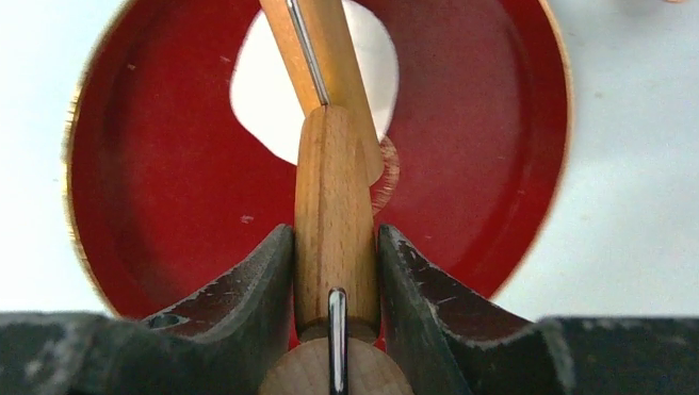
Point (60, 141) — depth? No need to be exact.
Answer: 23 centimetres
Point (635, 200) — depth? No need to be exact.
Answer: 40 centimetres
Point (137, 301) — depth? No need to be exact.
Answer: 27 centimetres
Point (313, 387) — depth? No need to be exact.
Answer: 9 centimetres
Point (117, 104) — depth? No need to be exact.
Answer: 22 centimetres
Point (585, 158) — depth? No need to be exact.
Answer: 36 centimetres
